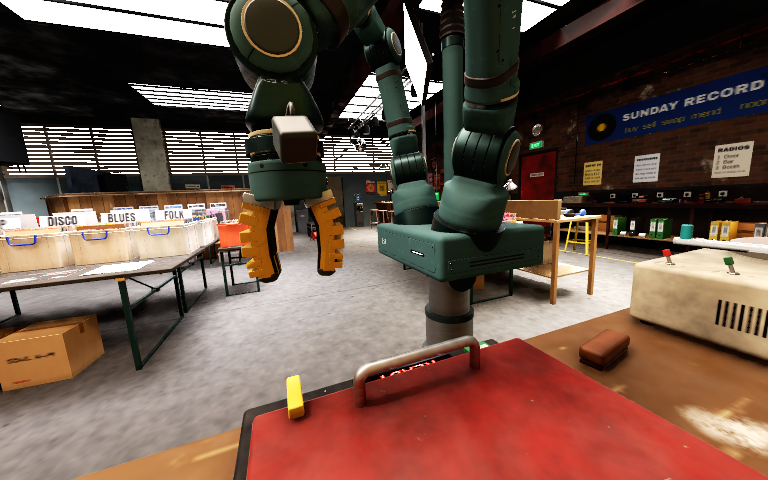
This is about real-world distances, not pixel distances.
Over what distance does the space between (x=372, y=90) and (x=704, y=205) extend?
6.43 meters

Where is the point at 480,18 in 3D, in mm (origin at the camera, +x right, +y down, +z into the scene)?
(135, -311, 379)

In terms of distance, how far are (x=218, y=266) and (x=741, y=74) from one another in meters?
8.80

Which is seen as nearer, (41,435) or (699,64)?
(41,435)

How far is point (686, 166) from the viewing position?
4.42 m

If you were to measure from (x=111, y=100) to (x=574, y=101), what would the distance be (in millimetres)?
11227

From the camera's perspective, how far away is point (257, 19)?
0.20 meters

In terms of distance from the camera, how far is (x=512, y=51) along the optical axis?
41.8 cm

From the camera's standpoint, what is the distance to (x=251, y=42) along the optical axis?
0.673ft

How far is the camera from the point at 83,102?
698.5 centimetres

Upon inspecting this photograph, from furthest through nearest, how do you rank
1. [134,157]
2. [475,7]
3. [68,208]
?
[134,157]
[68,208]
[475,7]

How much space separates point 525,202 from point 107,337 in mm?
4278

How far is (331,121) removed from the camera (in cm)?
816.0

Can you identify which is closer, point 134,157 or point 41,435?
point 41,435

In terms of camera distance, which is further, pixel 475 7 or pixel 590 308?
pixel 590 308

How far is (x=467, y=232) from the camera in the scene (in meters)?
0.57

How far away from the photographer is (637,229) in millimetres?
4685

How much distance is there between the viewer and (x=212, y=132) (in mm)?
9184

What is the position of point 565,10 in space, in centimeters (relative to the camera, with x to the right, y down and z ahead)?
(288.3, -364.6, 429.7)

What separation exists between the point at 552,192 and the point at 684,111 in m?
2.54

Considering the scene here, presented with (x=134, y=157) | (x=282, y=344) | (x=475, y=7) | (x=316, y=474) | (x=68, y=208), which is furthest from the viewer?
(x=134, y=157)

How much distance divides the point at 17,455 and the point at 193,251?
1.62 metres

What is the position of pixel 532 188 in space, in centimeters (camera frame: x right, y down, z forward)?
(391.2, -135.7, 712.5)
